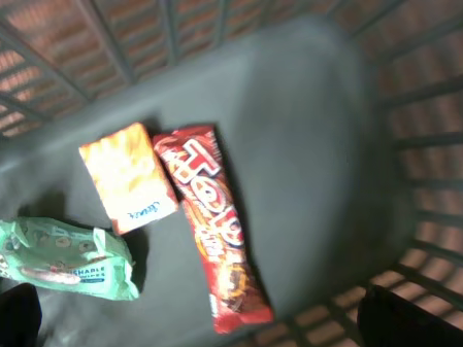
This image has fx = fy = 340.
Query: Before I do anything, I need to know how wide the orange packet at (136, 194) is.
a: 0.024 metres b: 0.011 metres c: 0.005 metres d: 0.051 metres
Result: d: 0.051 metres
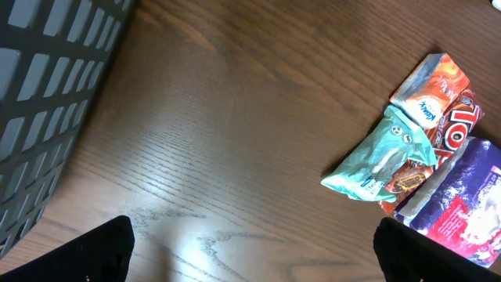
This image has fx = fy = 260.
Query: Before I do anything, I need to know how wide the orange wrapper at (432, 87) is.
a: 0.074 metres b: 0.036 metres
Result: a: 0.074 metres
